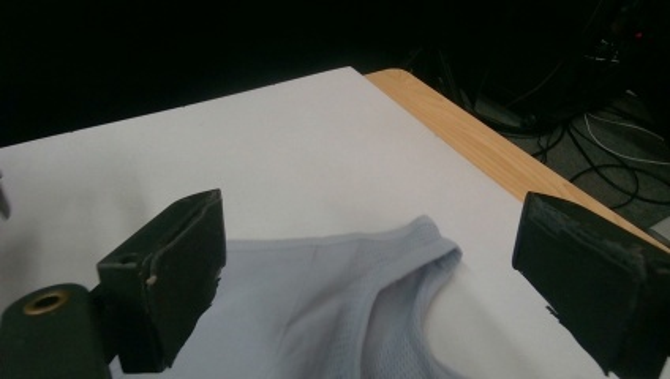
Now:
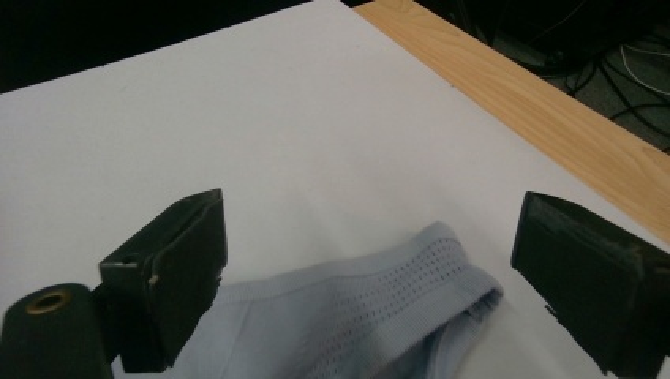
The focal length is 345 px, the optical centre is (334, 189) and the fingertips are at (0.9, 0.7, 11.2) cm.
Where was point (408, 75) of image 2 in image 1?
[405, 126]
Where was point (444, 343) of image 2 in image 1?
[425, 281]
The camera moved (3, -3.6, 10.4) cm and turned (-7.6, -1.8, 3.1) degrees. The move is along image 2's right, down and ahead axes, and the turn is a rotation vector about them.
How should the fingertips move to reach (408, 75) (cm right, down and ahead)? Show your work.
Match in image 1: (405, 126)
Lens distortion: small
Without the rotation = (405, 126) rotated by (7.6, 1.8, -3.1) degrees = (414, 72)
Parallax in x = 414 - 408 = 6 px, too small to triangulate
Depth by eye ~ 29.8 cm
Right of the camera = (x - centre x) * depth / focal length = (408 - 334) * 29.8 / 345 = 6.4 cm
Down from the camera = (y - centre y) * depth / focal length = (75 - 189) * 29.8 / 345 = -9.8 cm
Offset = (right, down, depth) - fingertips = (6.4, -9.8, 29.8) - (0.9, 0.7, 11.2) = (5.5, -10.5, 18.6) cm
If I closed now, would that point be between the fingertips? no
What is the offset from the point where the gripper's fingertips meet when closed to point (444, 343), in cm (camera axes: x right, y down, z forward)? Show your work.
Match in image 1: (425, 281)
Lens distortion: small
Without the rotation = (425, 281) rotated by (7.6, 1.8, -3.1) degrees = (438, 229)
Parallax in y = 229 - 343 = -114 px
Pixels from centre = 229 - 189 = 40 px
Depth = (focal length * move down - pixels from centre * move ahead) / parallax = (345 * (-3.6) - 40 * 10.4) / (-114) = (-1242 - 416) / (-114) = -1658 / (-114) = 14.5 cm
Right of the camera = (x - centre x) * depth / focal length = (444 - 334) * 14.5 / 345 = 4.6 cm
Down from the camera = (y - centre y) * depth / focal length = (343 - 189) * 14.5 / 345 = 6.5 cm
Offset = (right, down, depth) - fingertips = (4.6, 6.5, 14.5) - (0.9, 0.7, 11.2) = (3.7, 5.8, 3.3) cm
If I closed now, would that point be between the fingertips? no
